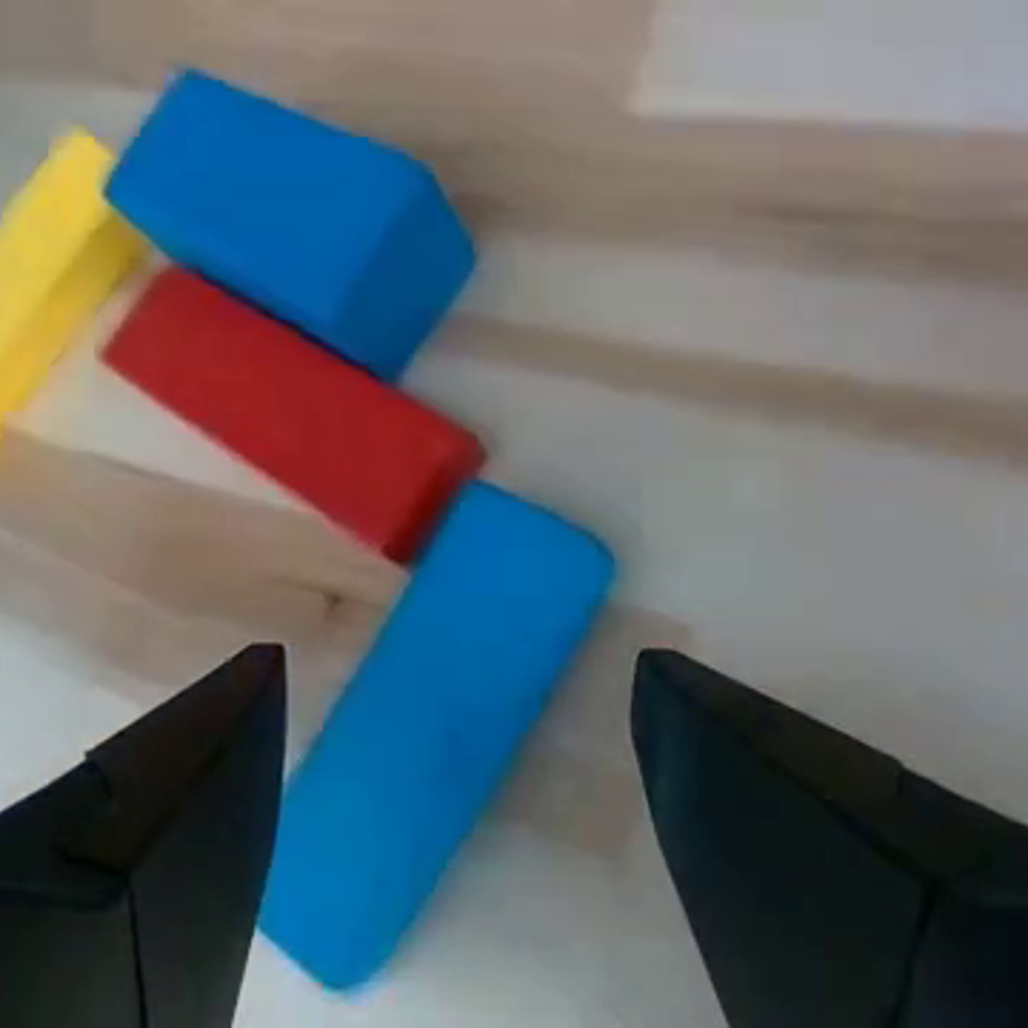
> A robot computes the horizontal offset from the red oblong block at [289, 412] to the yellow oblong block at [1, 298] in image pixels, with x increasing rightward. Is that offset negative or positive?
Negative
> Taking x as the pixel column, increasing rightward, which object would argmax over x return: the long blue oblong block at [438, 721] or the yellow oblong block at [1, 298]?
The long blue oblong block
> In a y-up frame laid over the photo, is the y component of the offset vector from the red oblong block at [289, 412] toward the long blue oblong block at [438, 721] positive or negative?
Negative
> To touch the long blue oblong block at [438, 721], would the camera have to travel farther than the yellow oblong block at [1, 298] is from it?
No
